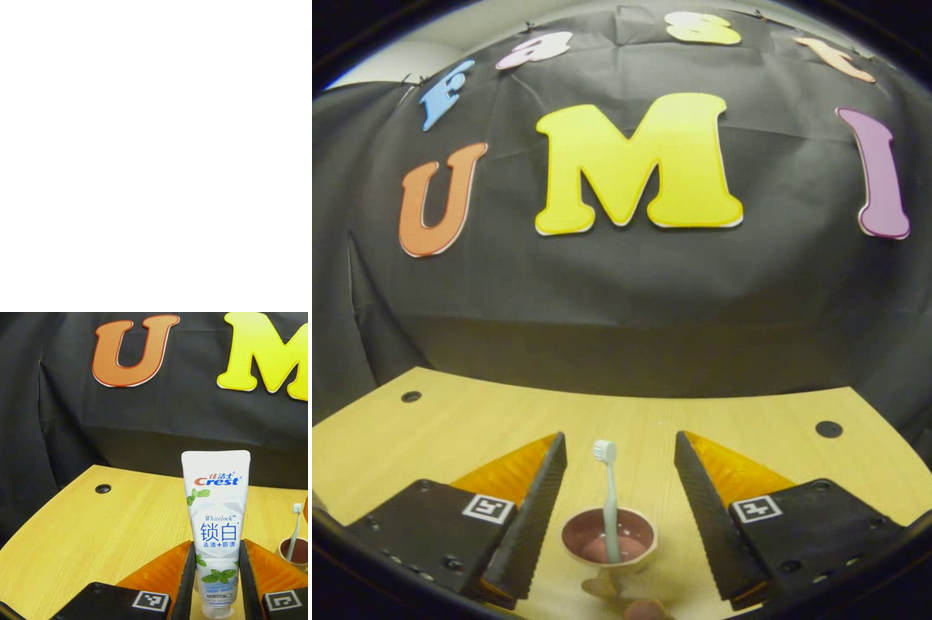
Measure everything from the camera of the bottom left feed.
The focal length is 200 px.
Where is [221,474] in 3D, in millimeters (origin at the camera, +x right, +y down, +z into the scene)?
(38, 5, 105)

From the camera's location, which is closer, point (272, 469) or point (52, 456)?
point (272, 469)

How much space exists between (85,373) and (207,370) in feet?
1.439

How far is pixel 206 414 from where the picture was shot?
53.8cm

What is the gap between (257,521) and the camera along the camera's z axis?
0.430 m

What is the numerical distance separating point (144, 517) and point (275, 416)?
0.475 m

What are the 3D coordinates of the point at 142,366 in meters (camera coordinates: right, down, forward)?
(-0.060, -0.345, 0.545)

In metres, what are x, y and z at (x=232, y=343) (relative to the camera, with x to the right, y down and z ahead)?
(0.182, -0.391, 0.415)

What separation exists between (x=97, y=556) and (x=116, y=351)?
25.90 inches

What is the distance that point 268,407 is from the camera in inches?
17.98

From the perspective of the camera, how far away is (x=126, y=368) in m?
0.564

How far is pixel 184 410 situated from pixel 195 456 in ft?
1.596

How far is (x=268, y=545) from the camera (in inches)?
13.73

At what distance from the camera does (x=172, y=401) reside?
21.99 inches

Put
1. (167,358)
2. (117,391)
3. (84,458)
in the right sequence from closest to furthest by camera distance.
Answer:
(167,358)
(117,391)
(84,458)

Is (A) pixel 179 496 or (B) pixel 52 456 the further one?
(B) pixel 52 456

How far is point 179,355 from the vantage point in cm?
49.4

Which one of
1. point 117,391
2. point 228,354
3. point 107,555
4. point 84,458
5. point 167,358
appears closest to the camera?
point 107,555

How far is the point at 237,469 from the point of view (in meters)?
0.102

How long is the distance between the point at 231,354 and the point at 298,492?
1.811 ft

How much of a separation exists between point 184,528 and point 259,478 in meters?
0.324

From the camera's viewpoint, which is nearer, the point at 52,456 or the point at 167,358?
the point at 167,358

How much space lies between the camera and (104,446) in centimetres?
71.5
